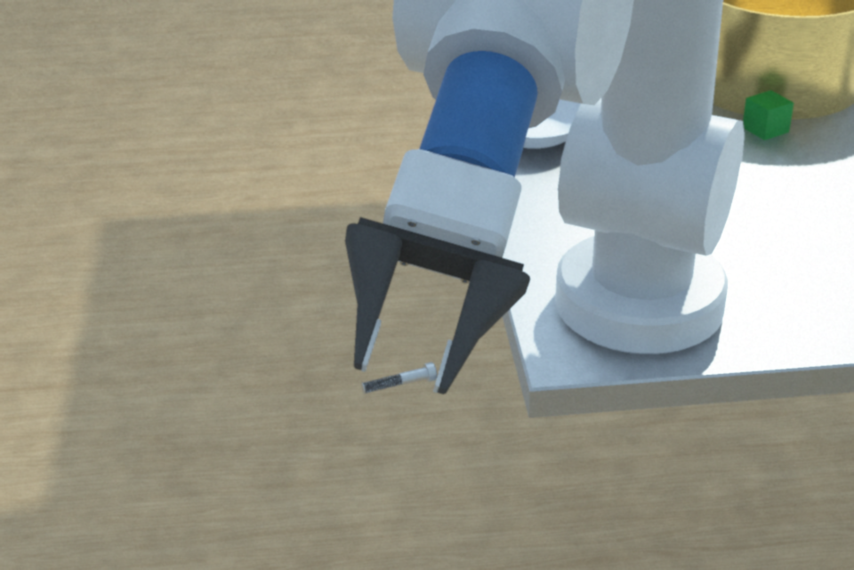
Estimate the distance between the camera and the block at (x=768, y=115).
1.290 m.
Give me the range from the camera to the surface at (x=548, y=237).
1.158 m.
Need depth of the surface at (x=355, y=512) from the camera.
1.875 m.
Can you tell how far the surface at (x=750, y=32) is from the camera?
1.303 m.
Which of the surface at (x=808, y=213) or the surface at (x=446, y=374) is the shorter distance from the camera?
The surface at (x=446, y=374).
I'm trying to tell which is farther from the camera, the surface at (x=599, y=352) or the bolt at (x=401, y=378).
The surface at (x=599, y=352).
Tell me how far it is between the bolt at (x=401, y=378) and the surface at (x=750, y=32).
0.823 m.
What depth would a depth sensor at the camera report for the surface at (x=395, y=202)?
0.652 m.
